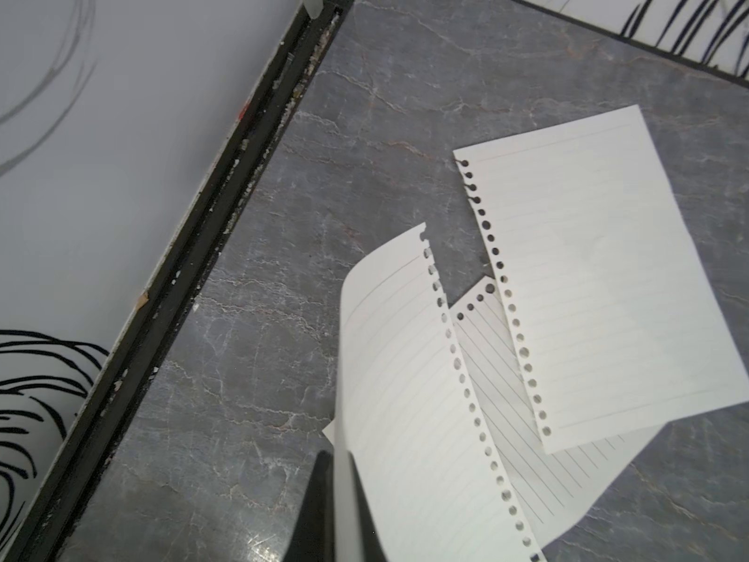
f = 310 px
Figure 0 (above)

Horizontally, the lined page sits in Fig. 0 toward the right.
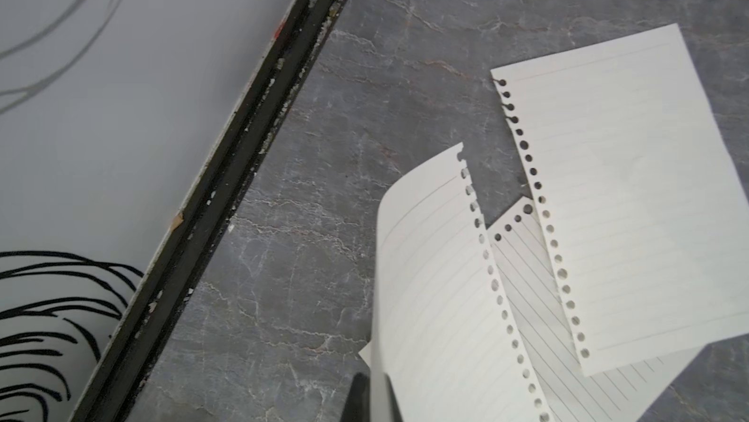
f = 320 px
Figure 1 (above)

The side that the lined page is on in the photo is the right.
